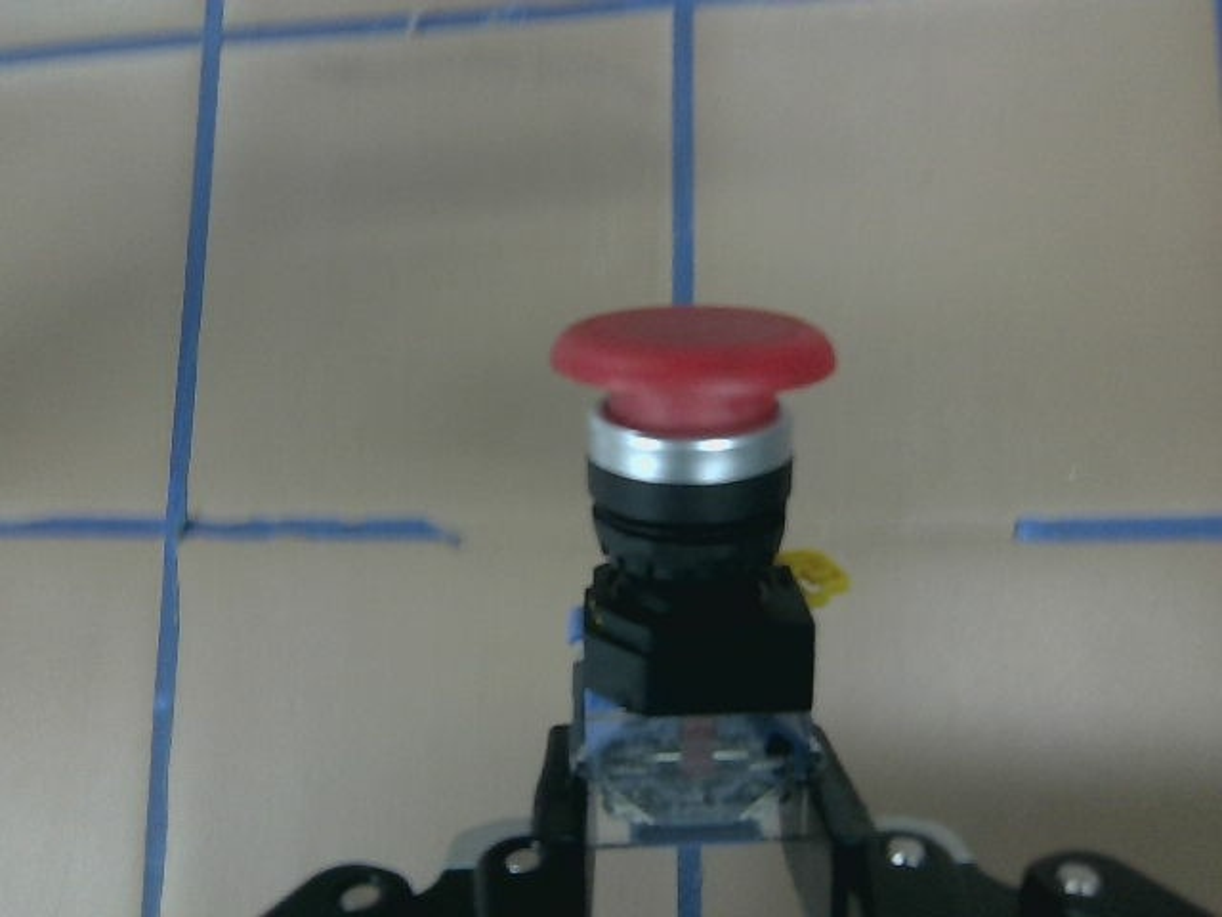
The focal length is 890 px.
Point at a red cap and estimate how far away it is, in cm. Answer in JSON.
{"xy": [701, 371], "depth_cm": 11.8}
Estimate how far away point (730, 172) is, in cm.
40.7
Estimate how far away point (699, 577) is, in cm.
12.6
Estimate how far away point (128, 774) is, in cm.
40.2
